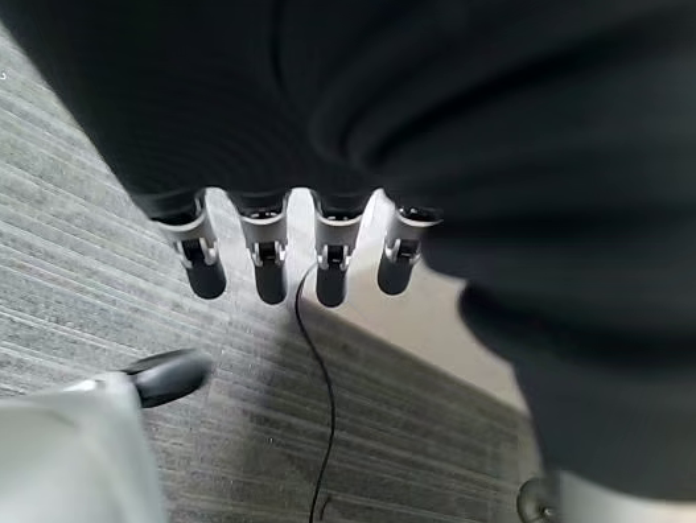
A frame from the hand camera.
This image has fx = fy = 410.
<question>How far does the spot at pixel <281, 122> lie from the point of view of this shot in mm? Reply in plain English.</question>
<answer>Depth: 66 millimetres.</answer>
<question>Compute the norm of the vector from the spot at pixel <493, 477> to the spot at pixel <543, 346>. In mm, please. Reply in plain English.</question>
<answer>Roughly 1073 millimetres in a straight line.</answer>
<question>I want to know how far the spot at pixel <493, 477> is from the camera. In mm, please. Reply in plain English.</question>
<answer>Roughly 969 millimetres from the viewpoint.</answer>
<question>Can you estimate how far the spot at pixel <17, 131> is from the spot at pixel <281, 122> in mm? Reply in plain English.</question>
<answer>That's roughly 638 millimetres.</answer>
